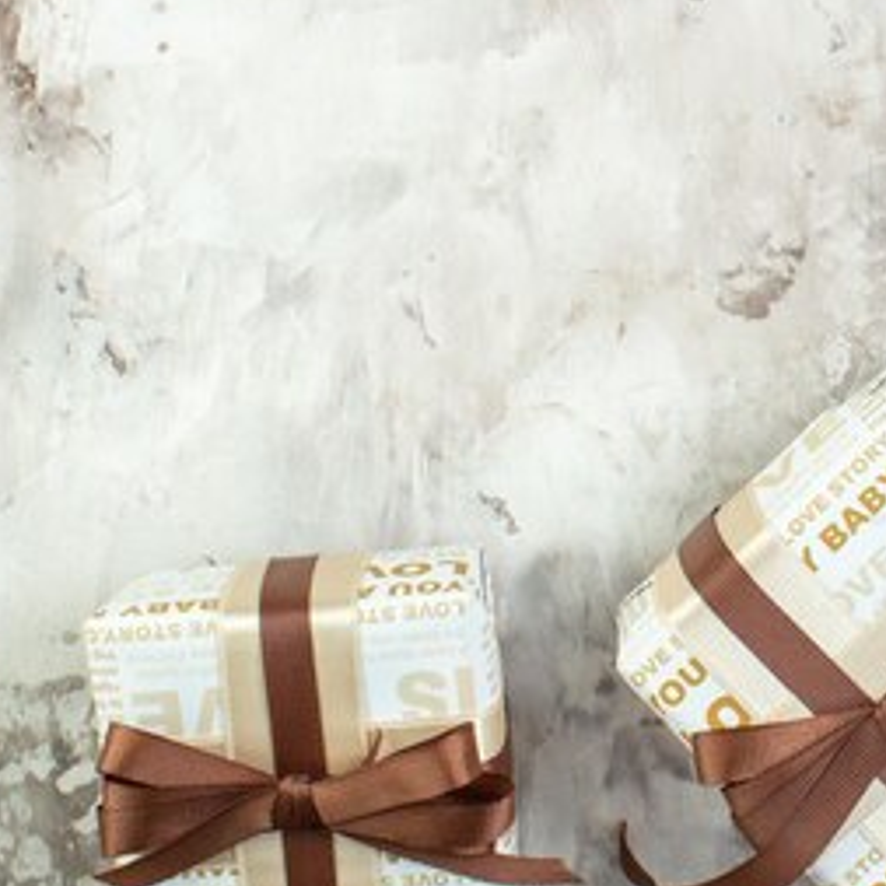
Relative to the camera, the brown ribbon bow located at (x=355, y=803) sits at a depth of 87 centimetres.
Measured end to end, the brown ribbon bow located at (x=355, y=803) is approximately 12 centimetres.
